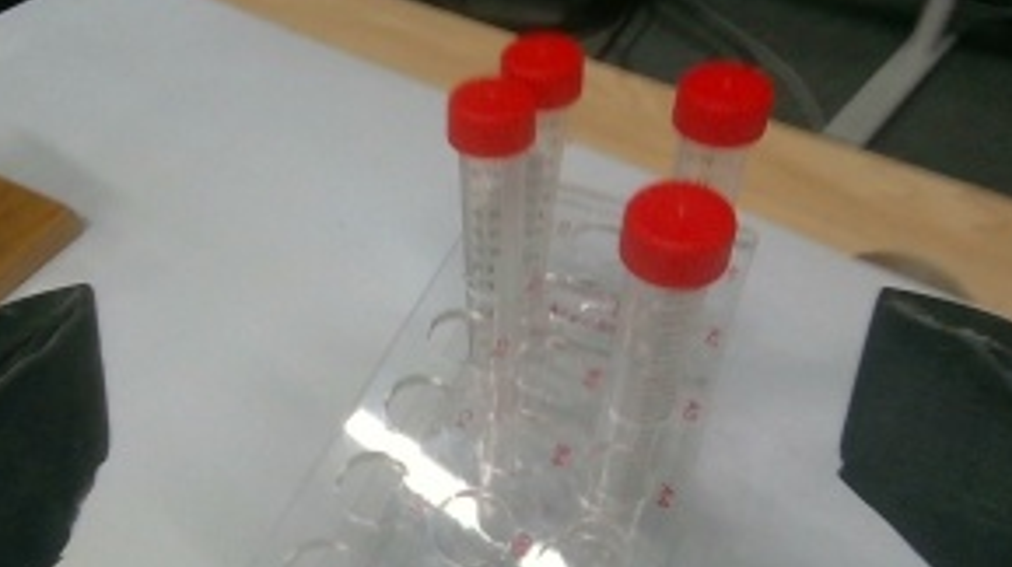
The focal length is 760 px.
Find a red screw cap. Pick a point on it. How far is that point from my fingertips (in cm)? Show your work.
Where the fingertips would meet: at (454, 316), depth ≈ 11.2 cm
Red screw cap: at (491, 106), depth ≈ 17.4 cm
Forward = object depth − fingertip depth = 17.4 − 11.2 = 6.2 cm
Right of the fingertips ≈ 1.3 cm
Down from the fingertips ≈ -4.4 cm
Distance = √(forward² + right² + down²) = √(6.2² + 1.3² + (-4.4)²) = 7.7 cm
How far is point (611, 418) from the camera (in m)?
0.181
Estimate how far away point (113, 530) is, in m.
0.248
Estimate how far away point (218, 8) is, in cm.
50.4
